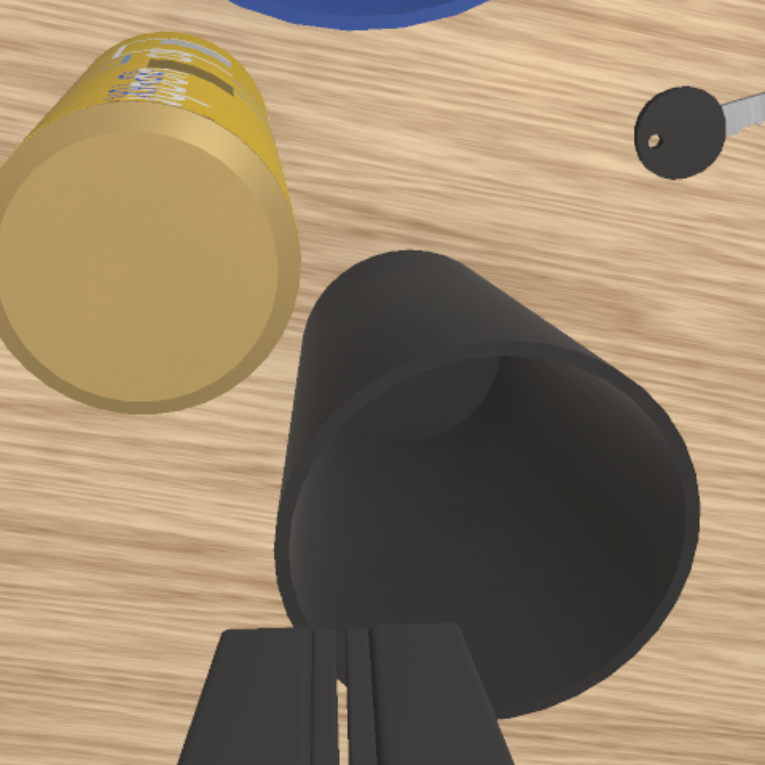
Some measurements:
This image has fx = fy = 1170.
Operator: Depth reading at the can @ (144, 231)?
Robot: 185 millimeters
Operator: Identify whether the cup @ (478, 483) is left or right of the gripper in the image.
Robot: right
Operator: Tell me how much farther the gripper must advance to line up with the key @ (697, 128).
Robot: 238 millimeters
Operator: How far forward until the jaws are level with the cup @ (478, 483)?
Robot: 202 millimeters
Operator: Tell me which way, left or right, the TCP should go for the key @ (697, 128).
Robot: right
